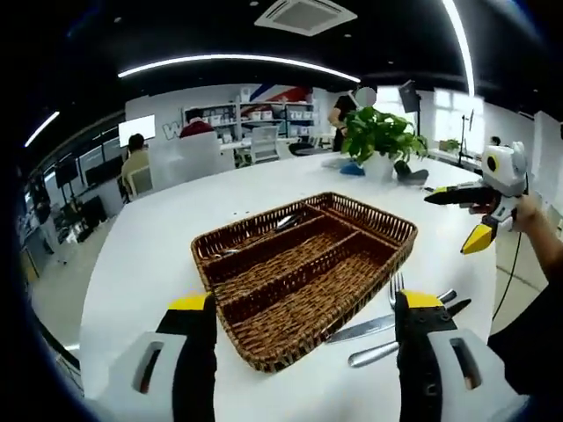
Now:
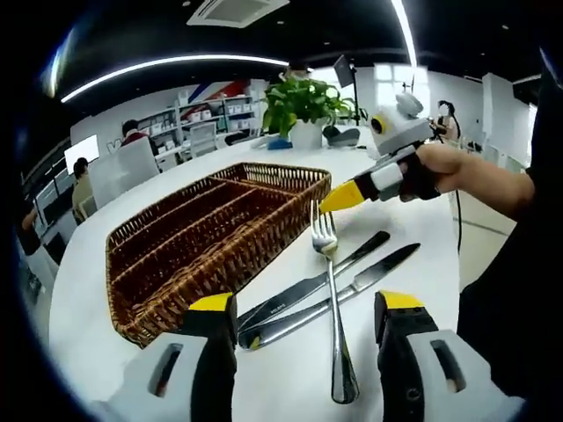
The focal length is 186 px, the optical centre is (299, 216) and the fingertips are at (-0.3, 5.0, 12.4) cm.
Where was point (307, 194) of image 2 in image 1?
[403, 248]
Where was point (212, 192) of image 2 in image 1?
[311, 223]
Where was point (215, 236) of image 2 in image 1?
[321, 269]
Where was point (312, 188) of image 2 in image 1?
[407, 243]
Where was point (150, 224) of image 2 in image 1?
[252, 245]
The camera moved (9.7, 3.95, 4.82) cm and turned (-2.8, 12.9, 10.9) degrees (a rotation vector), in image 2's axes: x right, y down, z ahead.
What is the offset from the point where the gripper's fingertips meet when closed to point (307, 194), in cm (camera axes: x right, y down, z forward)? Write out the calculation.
Match in image 1: (403, 248)
Lens distortion: too large to triangulate
Depth by eye ~ 23.8 cm
Right of the camera = (x - centre x) * depth / focal length = (307 - 299) * 23.8 / 186 = 1.0 cm
Down from the camera = (y - centre y) * depth / focal length = (194 - 216) * 23.8 / 186 = -2.8 cm
Offset = (right, down, depth) - fingertips = (1.0, -2.8, 23.8) - (-0.3, 5.0, 12.4) = (1.3, -7.8, 11.4) cm
Is that point where the fingertips would close? no
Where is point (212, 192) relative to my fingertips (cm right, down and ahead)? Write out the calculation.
Match in image 1: (311, 223)
Lens distortion: too large to triangulate
Depth by eye ~ 29.4 cm
Right of the camera ~ -15.0 cm
Down from the camera ~ -4.0 cm
Offset = (right, down, depth) - fingertips = (-15.0, -4.0, 29.4) - (-0.3, 5.0, 12.4) = (-14.7, -9.0, 17.0) cm
Is that point where the fingertips would close? no
